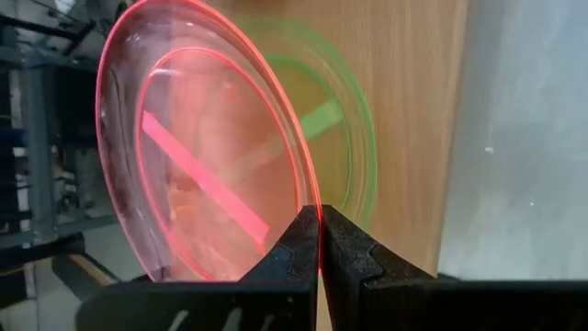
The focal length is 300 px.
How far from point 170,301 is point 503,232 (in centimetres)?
25.0

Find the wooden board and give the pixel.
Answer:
(414, 83)

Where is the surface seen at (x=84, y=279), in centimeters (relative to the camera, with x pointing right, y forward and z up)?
(-211.0, 292.0, -111.0)

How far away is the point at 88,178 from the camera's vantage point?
2390 mm

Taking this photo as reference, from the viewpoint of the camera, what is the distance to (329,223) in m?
0.087

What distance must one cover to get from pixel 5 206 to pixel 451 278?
2.780m

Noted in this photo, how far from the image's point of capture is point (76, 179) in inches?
91.86

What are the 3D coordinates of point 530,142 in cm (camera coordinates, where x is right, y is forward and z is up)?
(16.4, 20.6, 1.8)

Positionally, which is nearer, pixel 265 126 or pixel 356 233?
pixel 356 233

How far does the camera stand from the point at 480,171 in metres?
0.225

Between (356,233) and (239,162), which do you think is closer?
(356,233)

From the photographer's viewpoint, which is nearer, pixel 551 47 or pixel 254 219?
pixel 254 219

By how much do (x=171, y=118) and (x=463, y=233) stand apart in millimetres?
228

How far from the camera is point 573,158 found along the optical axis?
7.62 inches

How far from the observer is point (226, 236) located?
164mm

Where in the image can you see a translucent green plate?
[361,138]

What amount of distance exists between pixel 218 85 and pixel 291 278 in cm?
12.9

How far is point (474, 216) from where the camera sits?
0.228 meters

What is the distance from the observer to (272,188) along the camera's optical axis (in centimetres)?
15.2
